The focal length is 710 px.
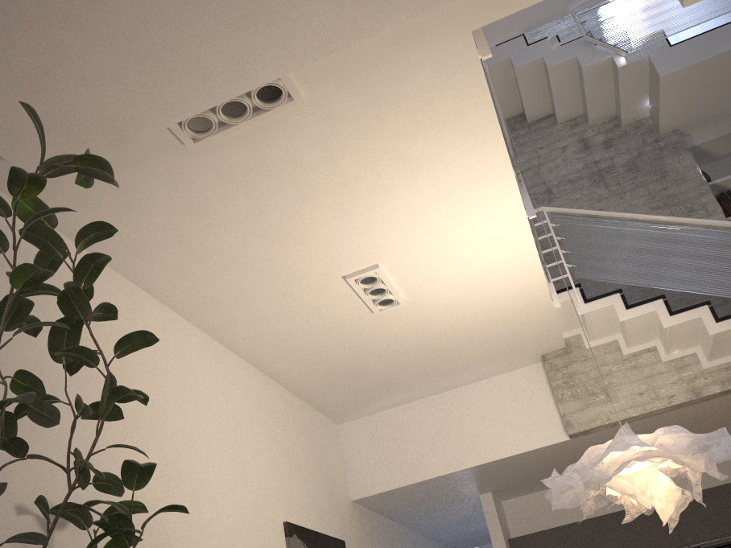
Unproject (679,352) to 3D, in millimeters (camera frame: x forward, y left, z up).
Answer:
(6462, -2849, -716)

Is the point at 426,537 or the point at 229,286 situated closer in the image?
the point at 229,286

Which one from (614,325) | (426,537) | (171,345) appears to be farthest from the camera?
(426,537)

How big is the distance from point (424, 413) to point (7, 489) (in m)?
4.77

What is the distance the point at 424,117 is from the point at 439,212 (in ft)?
2.94

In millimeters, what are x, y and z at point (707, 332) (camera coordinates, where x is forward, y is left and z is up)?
(5956, -2850, -492)

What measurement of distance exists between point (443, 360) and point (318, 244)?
8.03 ft

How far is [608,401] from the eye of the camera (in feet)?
21.4

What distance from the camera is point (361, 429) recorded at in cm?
742

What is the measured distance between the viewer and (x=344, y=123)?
148 inches

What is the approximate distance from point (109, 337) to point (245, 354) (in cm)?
171

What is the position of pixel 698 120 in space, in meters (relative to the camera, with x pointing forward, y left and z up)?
(7.44, -3.42, 1.58)

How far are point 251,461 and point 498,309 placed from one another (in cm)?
234

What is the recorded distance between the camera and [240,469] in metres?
5.11

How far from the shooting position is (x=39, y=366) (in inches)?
138

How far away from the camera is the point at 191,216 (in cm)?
416

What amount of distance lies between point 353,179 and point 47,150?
1629mm

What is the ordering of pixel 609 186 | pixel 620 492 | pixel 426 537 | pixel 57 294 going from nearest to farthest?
pixel 57 294
pixel 620 492
pixel 609 186
pixel 426 537

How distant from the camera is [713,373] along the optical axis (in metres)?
6.30

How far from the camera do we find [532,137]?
26.5 feet

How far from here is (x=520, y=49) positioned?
7.50 meters

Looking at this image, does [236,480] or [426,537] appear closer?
[236,480]

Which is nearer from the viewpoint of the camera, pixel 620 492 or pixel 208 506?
pixel 620 492
